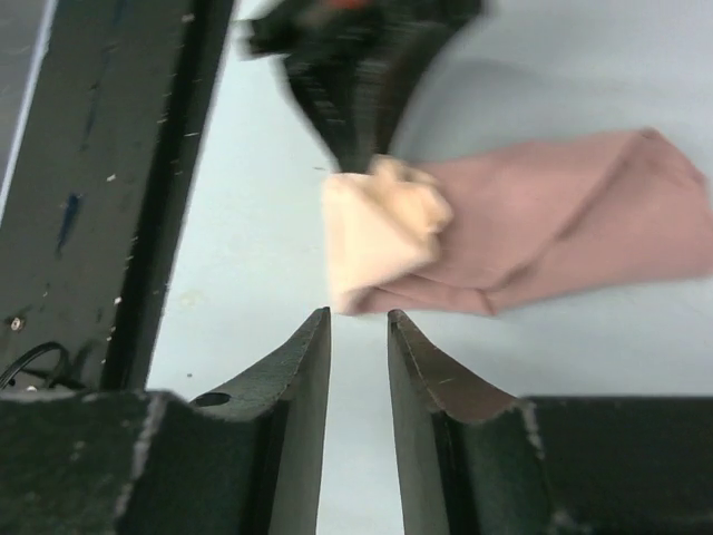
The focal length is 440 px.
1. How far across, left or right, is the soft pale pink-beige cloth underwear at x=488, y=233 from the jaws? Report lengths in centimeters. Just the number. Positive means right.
7.3
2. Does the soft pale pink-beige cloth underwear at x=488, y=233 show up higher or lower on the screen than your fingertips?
higher
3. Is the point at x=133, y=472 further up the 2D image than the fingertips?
no
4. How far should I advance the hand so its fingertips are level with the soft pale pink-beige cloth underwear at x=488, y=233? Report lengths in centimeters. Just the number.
9.0
